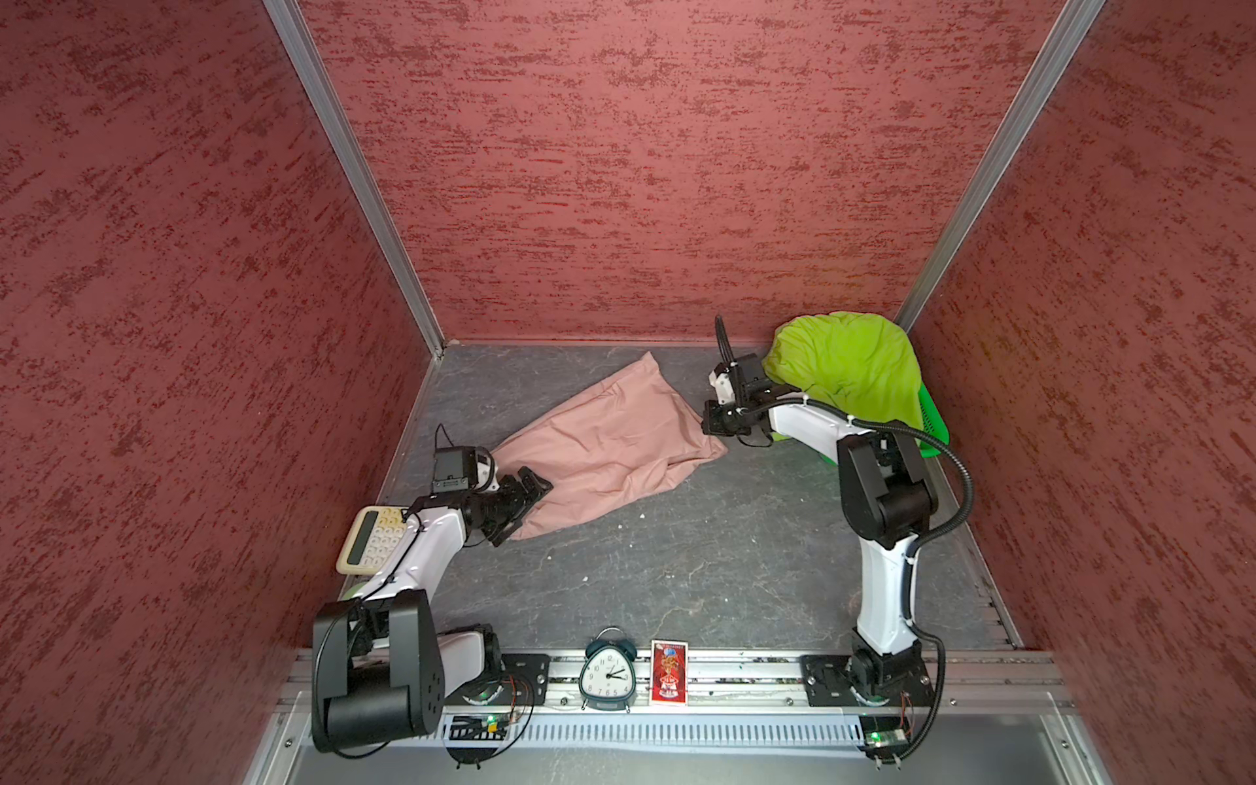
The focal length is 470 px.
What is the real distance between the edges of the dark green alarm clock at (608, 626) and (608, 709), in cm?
11.8
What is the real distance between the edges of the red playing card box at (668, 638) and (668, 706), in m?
0.09
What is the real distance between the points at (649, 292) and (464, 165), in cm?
46.5
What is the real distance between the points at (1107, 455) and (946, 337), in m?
0.42
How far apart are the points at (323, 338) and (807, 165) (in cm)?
94.0
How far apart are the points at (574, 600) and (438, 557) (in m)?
0.36
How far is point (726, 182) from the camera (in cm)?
92.4
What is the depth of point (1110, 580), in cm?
68.2
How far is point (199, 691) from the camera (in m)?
0.60
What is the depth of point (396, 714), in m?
0.41
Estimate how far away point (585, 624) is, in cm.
81.2
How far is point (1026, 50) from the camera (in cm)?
76.9
